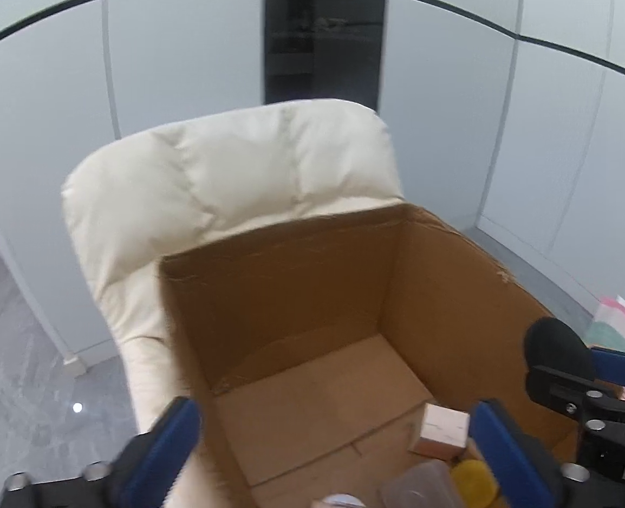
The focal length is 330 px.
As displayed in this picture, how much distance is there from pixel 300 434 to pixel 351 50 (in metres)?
0.953

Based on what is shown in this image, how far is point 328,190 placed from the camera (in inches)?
20.70

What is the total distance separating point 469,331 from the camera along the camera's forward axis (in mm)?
321

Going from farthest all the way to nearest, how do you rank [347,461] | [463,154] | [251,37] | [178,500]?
1. [463,154]
2. [251,37]
3. [347,461]
4. [178,500]

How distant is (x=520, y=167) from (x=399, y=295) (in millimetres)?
1298

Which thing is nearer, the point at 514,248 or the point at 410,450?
the point at 410,450

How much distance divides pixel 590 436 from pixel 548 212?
1520 millimetres

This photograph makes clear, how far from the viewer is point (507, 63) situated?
3.656ft

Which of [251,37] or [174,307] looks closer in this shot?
[174,307]

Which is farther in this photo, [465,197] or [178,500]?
[465,197]

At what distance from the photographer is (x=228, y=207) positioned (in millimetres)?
466

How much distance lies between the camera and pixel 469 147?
1290 mm

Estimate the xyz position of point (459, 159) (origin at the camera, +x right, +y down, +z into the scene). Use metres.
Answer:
(0.617, -0.427, 1.300)

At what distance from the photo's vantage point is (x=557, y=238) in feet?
3.926

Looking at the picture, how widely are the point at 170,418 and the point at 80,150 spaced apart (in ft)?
2.653

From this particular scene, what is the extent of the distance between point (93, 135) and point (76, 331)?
1.975 feet

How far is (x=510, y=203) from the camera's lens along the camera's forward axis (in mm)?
1397

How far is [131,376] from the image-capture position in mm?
310

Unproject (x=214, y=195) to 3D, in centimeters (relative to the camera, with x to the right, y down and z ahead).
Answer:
(-13.7, -8.5, 45.2)

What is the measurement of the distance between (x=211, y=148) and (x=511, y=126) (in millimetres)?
1412

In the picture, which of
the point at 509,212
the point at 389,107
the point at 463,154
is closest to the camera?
the point at 389,107

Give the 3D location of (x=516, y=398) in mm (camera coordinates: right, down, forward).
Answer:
(208, 141, 267)

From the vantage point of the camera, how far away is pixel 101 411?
79.5cm
